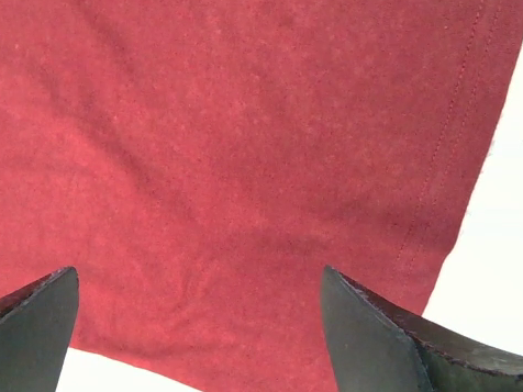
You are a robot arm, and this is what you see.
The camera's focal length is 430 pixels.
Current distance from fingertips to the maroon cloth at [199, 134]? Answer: 3.9 inches
